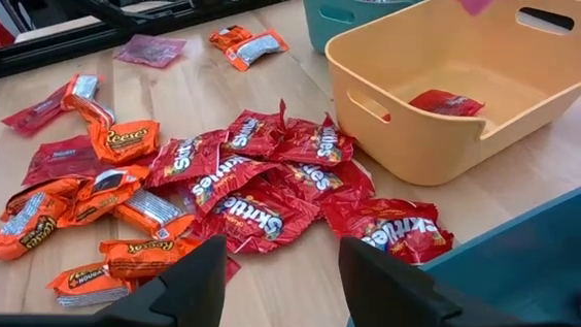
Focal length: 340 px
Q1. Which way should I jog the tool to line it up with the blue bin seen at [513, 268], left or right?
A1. Right, that's it.

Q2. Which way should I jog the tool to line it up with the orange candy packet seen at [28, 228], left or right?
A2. Left, that's it.

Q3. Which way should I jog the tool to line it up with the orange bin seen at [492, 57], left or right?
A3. Right, that's it.

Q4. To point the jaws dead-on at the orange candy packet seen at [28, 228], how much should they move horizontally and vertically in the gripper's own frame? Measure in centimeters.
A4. Go 19.4 cm left and 7.1 cm down.

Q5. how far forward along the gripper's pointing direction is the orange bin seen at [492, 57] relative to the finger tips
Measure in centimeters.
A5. Estimated 26.6 cm.

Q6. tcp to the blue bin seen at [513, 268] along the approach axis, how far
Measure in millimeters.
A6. Roughly 52 mm ahead of the tips.

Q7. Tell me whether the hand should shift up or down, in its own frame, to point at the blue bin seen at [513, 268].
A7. Go down.

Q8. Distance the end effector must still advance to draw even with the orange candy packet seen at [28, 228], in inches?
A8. Looks like 5.7 in.

